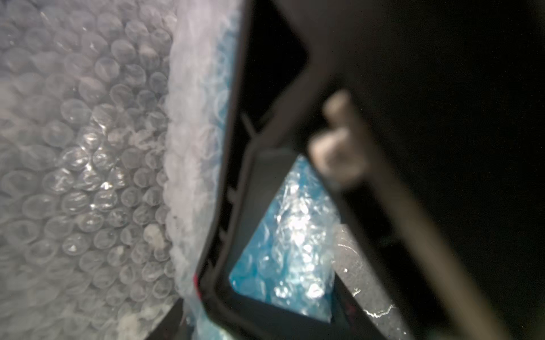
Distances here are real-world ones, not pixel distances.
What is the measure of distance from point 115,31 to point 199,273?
11.4cm

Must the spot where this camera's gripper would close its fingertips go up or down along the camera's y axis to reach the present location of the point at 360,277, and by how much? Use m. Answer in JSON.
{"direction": "down", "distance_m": 0.030}

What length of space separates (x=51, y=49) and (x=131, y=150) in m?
0.052

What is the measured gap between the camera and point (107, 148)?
0.095 meters

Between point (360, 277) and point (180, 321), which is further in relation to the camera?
point (360, 277)

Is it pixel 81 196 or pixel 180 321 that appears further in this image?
pixel 81 196

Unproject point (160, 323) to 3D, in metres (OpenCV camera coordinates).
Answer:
(-0.034, 0.047, 0.061)

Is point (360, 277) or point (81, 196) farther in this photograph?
point (360, 277)

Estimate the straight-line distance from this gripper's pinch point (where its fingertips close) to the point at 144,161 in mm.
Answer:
83

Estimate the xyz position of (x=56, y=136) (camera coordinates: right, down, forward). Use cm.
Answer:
(-9.7, -1.3, 8.8)

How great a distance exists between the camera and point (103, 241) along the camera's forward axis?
9.5 centimetres

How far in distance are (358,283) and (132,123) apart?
181 millimetres

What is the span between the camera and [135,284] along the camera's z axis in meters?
0.100

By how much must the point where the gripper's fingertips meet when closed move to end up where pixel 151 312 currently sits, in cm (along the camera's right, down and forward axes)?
(-6.2, 2.4, 0.8)

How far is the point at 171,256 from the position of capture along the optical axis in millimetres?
105

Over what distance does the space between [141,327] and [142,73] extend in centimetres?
12.6

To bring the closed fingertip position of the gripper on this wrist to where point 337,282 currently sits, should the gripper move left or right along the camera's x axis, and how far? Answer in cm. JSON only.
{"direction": "right", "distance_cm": 3.0}

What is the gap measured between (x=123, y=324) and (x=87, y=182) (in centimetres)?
7.1

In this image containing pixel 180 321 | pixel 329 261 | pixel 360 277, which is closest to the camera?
pixel 180 321

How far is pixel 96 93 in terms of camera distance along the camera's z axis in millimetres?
92

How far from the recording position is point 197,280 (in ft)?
0.234

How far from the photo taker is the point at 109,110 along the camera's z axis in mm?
94

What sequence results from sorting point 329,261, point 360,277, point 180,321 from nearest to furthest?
point 180,321, point 329,261, point 360,277

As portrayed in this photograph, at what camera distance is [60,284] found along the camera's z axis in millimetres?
90

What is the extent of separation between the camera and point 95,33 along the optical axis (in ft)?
0.300

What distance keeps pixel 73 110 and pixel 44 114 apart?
0.036 feet

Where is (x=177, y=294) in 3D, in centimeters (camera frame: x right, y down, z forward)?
(-4.9, 6.8, 10.7)
